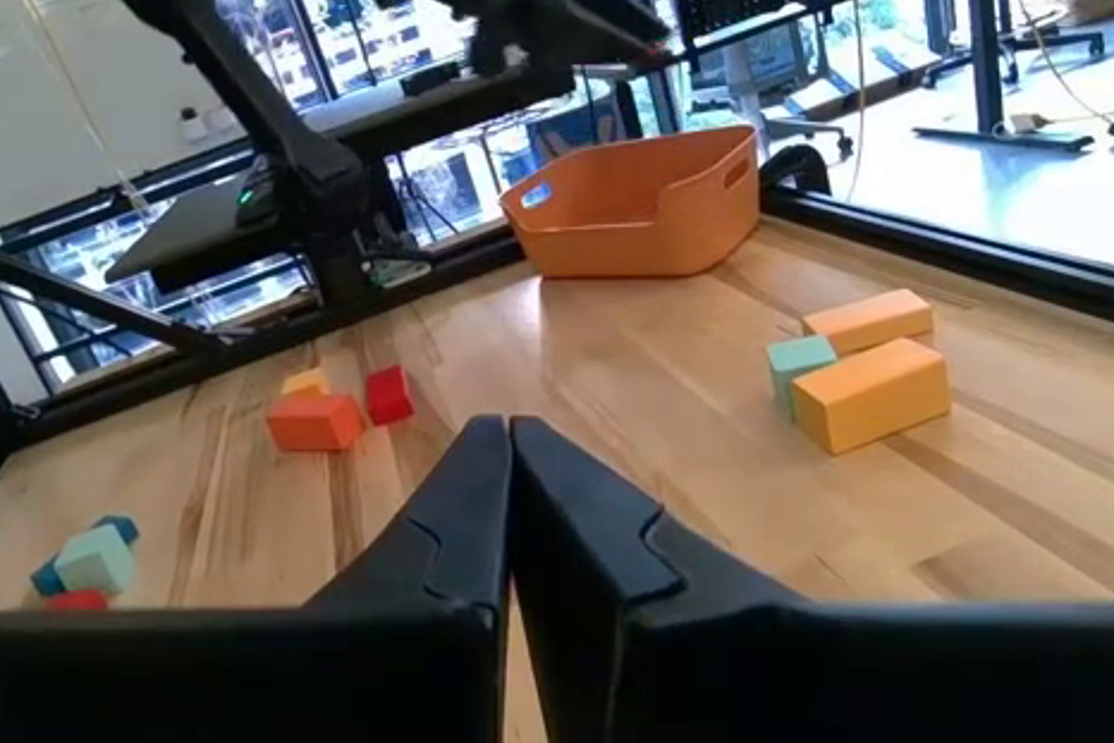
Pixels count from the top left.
**Which direction would be a mistaken instruction for sliding from the orange block at 873,395 over to the red block at 390,407 in this image, left or right?**
right

**To push the red block at 390,407 closer to the teal cube at 94,565, which way in the camera image should the gripper shove it, right or left?**
left

**Cutting a taut straight cable from the camera to each object, which object, the red block at 390,407 or the orange block at 873,395, gets the longer cable?**
the red block

**If a scanner moves across this frame right to left, which of the orange block at 873,395 or the teal cube at 94,565 gets scanned earlier?**
the orange block

**Under the convention that brightness falls off with distance from the lens in a depth image, which object shows up more dimly, the red block at 390,407 or the orange block at 873,395?**
the red block

